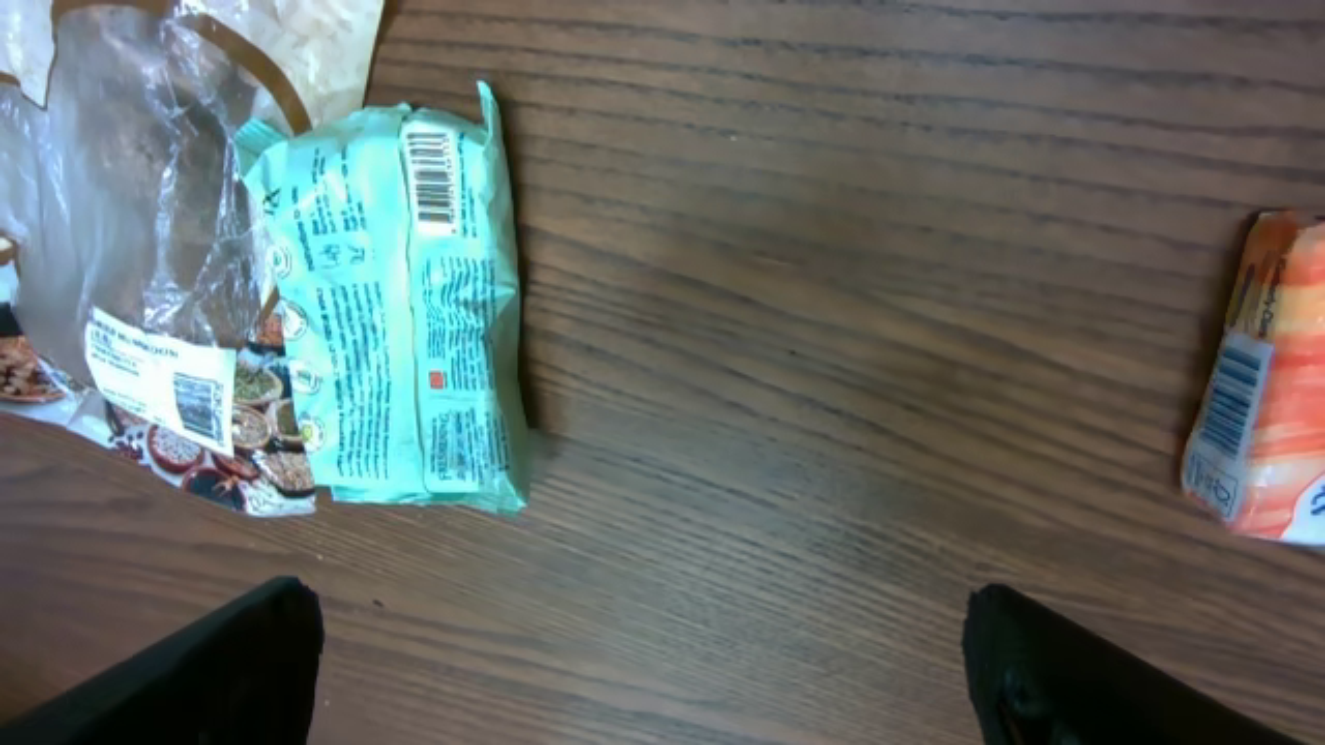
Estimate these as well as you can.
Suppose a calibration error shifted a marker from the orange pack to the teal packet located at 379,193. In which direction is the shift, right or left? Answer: left
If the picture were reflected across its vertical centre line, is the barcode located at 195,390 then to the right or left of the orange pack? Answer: right
